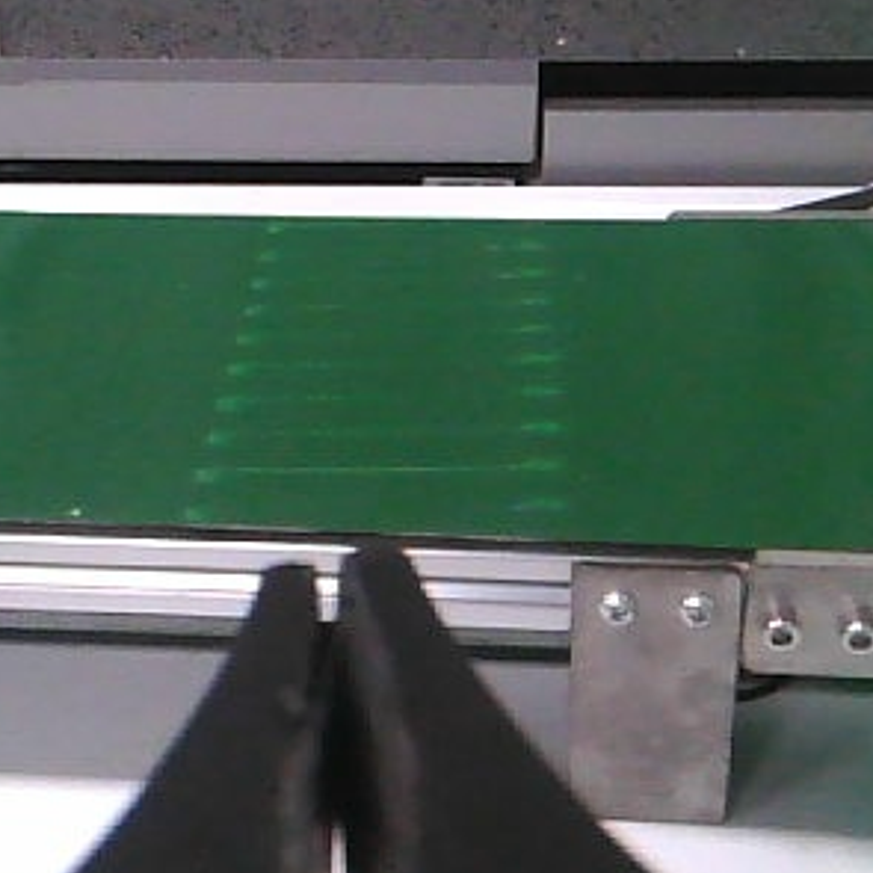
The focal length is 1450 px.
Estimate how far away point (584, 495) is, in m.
0.306
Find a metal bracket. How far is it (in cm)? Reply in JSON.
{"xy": [658, 628], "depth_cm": 29.4}
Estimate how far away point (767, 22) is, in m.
0.556
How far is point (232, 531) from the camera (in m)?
0.301
